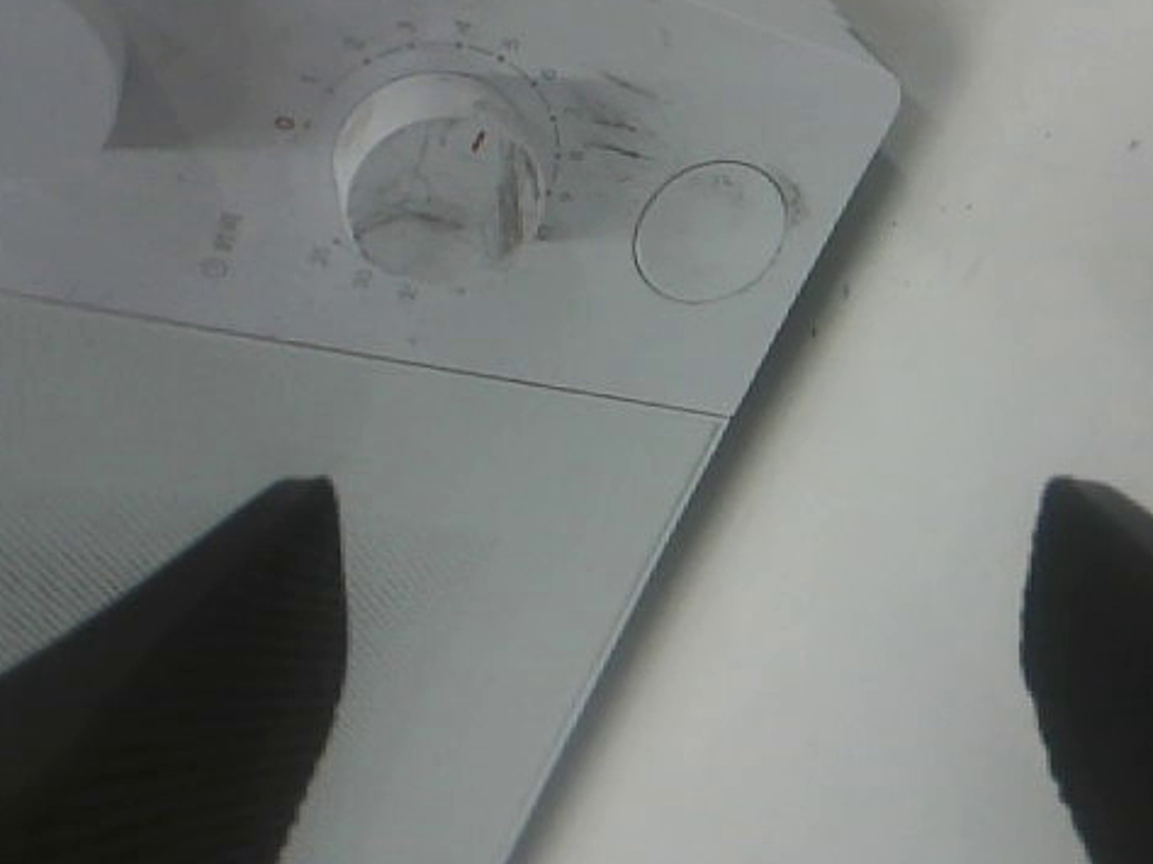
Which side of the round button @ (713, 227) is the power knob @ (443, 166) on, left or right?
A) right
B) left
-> B) left
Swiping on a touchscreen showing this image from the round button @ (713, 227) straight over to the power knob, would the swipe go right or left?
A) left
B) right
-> A) left
